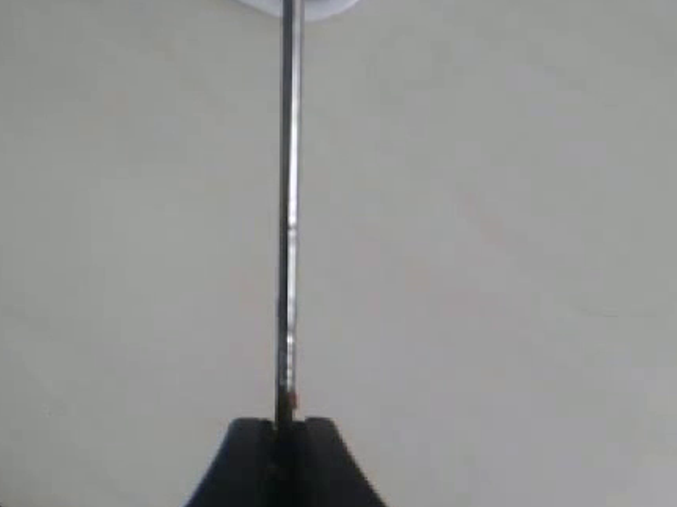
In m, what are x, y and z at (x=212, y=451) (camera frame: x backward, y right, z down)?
(-0.305, -0.050, 0.079)

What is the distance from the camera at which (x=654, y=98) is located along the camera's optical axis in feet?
0.96

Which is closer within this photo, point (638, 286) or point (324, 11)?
point (324, 11)

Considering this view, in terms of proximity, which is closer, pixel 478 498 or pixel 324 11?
pixel 324 11

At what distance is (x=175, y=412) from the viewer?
30.3 centimetres

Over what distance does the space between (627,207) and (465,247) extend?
6.0 centimetres

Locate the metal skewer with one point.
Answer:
(289, 153)

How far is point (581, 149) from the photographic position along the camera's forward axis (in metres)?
0.29

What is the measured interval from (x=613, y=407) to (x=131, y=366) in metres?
0.19

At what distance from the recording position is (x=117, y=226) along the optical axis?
296 mm

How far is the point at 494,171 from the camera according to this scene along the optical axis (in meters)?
0.29

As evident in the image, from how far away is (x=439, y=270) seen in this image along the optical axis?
0.979ft

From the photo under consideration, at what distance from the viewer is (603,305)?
0.30 meters

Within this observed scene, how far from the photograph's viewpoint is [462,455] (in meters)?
0.31

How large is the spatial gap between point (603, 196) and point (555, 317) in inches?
1.89

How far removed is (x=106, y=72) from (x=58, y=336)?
0.10m

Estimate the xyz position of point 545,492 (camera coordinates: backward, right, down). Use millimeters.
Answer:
(-308, 80, 92)
